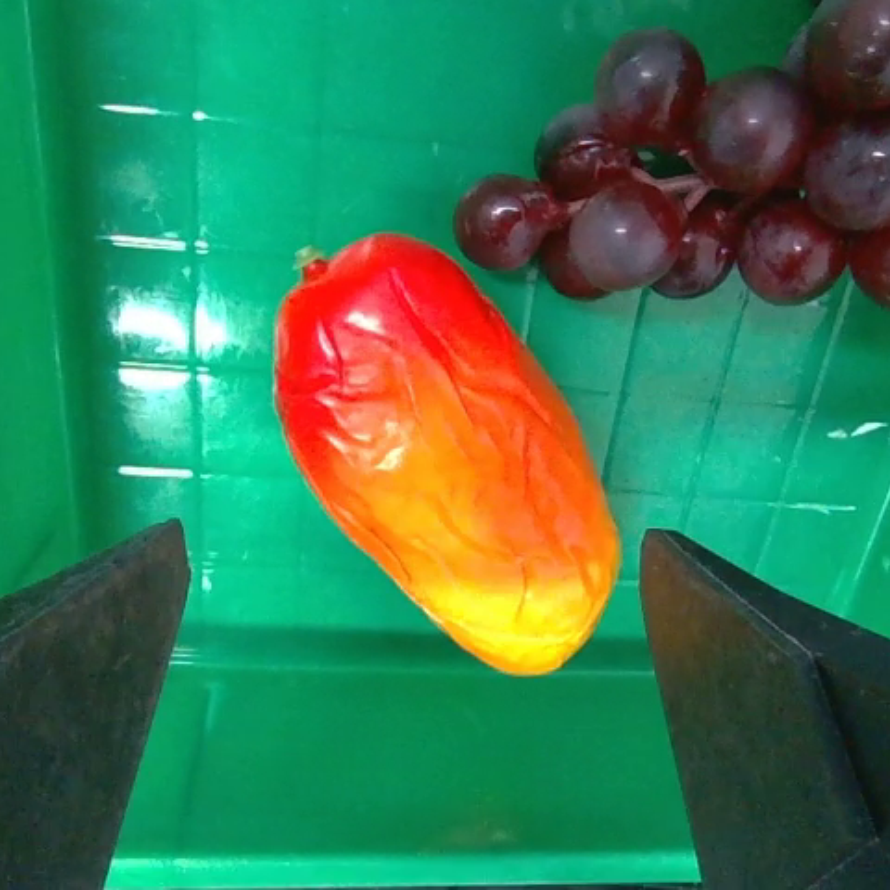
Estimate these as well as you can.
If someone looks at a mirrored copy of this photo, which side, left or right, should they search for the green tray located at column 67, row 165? right
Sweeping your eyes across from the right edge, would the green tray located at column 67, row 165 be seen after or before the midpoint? after
